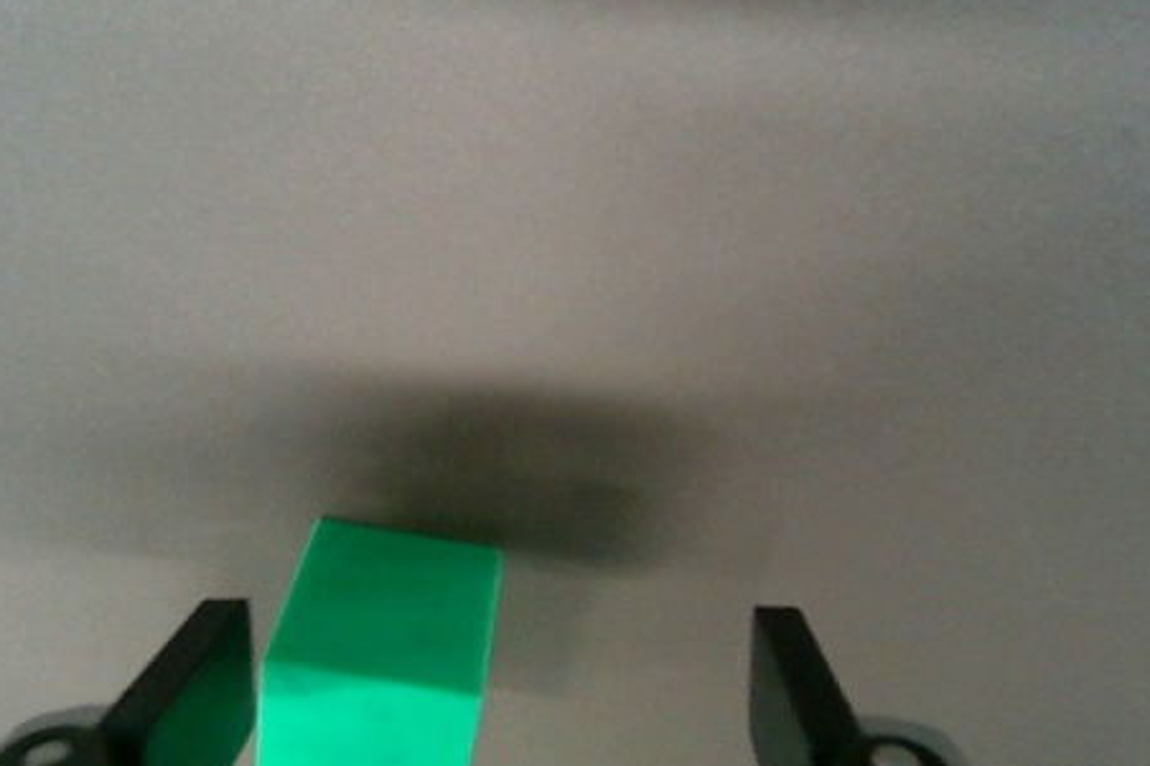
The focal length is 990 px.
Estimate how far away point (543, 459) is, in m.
0.167
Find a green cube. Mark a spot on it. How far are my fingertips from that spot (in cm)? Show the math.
Where the fingertips would meet: at (500, 679), depth ≈ 16.4 cm
Green cube: at (382, 645), depth ≈ 15.4 cm
Forward = object depth - fingertip depth = 15.4 - 16.4 = -1.0 cm
Right of the fingertips ≈ -1.8 cm
Down from the fingertips ≈ -0.9 cm
Straight-line distance = sqrt(forward^2 + right^2 + down^2) = sqrt((-1.0)^2 + (-1.8)^2 + (-0.9)^2) = 2.2 cm
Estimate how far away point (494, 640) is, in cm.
18.6
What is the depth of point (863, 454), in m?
0.162
